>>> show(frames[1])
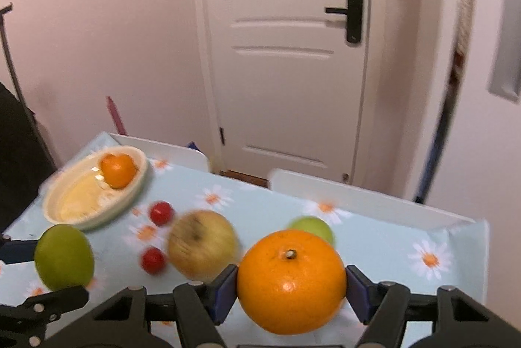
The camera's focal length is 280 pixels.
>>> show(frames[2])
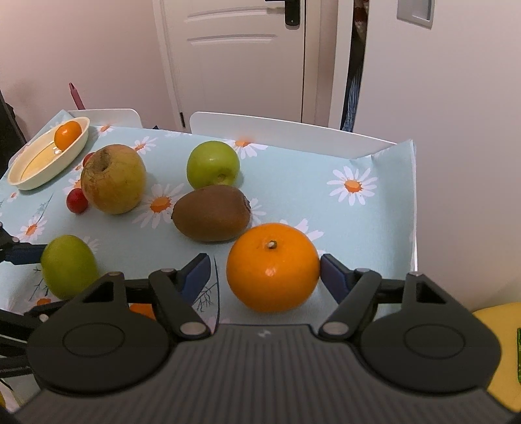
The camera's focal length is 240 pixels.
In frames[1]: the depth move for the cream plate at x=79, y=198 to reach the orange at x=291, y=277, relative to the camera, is closer
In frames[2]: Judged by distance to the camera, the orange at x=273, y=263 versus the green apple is closer.
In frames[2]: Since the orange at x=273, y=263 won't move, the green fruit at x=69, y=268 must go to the right in the image to meet it.
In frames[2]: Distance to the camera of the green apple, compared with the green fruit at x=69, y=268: farther.
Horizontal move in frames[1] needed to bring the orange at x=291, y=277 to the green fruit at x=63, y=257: left.
